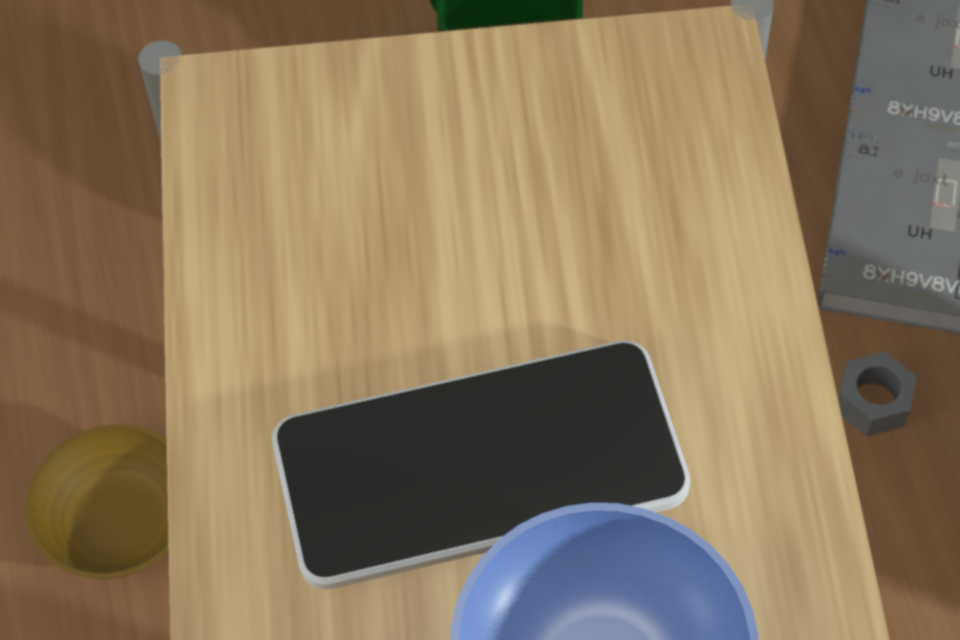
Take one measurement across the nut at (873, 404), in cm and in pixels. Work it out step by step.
Real size ≈ 4.8 cm
Endpoints: (868, 435), (884, 352)
Size in the image = sqrt((884 - 868)^2 + (435 - 352)^2) = 85 px
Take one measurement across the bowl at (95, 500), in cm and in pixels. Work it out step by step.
Real size ≈ 8.5 cm
Endpoints: (95, 427), (97, 578)
Size in the image = sqrt((97 - 95)^2 + (578 - 427)^2) = 151 px
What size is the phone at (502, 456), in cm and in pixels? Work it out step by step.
Real size ≈ 14.8 cm
Endpoints: (286, 507), (669, 417)
Size in the image = sqrt((669 - 286)^2 + (507 - 417)^2) = 393 px
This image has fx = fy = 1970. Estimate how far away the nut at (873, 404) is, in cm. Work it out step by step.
Depth = focal length * real size / size in the image = 1970 * 4.8 / 85 = 111.2 cm
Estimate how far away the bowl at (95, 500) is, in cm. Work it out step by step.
Depth = focal length * real size / size in the image = 1970 * 8.5 / 151 = 110.9 cm
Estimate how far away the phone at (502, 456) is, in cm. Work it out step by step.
Depth = focal length * real size / size in the image = 1970 * 14.8 / 393 = 74.2 cm
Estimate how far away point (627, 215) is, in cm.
80.5
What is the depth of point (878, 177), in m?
1.161
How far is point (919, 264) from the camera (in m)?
1.130
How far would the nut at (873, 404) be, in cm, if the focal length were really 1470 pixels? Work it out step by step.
Depth = focal length * real size / size in the image = 1470 * 4.8 / 85 = 83.0 cm
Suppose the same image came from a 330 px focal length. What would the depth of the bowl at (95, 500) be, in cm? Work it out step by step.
Depth = focal length * real size / size in the image = 330 * 8.5 / 151 = 18.6 cm
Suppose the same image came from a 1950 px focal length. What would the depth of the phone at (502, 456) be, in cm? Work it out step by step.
Depth = focal length * real size / size in the image = 1950 * 14.8 / 393 = 73.4 cm
